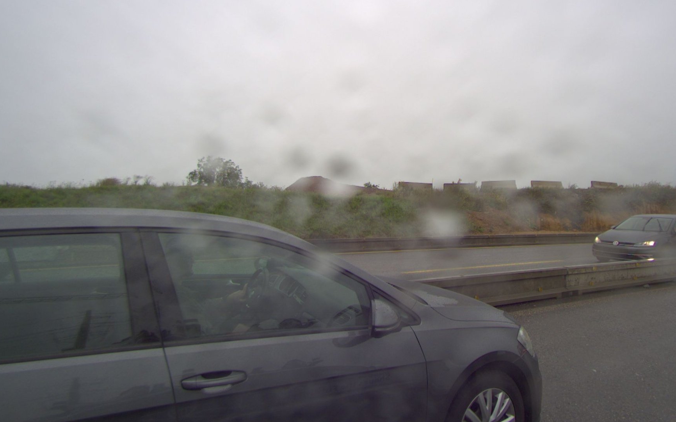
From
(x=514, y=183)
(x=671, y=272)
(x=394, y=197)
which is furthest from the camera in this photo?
(x=514, y=183)

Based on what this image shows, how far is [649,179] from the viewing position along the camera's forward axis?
1471 inches

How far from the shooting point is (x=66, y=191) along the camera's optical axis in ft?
57.8

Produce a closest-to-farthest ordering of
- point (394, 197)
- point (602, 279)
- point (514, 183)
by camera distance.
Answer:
point (602, 279)
point (394, 197)
point (514, 183)

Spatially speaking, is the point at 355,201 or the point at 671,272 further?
the point at 355,201

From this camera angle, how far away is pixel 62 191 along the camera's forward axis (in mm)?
17597

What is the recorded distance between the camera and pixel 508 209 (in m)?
28.8

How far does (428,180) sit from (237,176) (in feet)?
136

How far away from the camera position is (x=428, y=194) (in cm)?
2717

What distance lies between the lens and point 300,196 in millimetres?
22487

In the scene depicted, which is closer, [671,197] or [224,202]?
[224,202]

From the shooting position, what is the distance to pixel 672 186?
123ft

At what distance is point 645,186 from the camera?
36.5 metres

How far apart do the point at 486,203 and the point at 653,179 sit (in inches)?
871

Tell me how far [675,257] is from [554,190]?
29.6 m

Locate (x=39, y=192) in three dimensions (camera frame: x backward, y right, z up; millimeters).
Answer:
(-17167, -12856, 802)

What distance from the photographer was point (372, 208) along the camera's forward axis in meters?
23.5

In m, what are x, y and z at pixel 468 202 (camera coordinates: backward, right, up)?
(-27.63, 9.56, 0.61)

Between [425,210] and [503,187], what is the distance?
1340cm

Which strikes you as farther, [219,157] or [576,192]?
[219,157]

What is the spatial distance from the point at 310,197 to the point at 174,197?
7.40 m

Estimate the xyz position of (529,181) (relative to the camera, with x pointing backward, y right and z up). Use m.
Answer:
(-37.11, 18.88, 2.83)

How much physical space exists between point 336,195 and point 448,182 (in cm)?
1480
